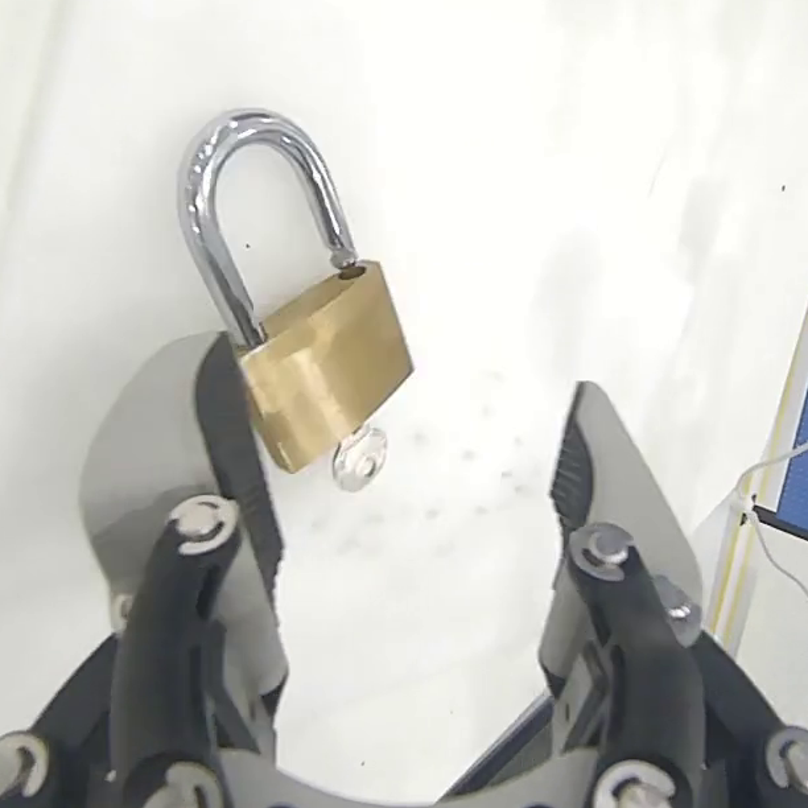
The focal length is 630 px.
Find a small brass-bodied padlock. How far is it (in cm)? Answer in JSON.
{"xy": [328, 358], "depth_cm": 14.0}
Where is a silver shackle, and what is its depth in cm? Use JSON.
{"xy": [234, 131], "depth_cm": 12.4}
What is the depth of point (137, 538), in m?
0.09
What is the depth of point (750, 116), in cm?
31.9
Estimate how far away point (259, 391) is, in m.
0.13
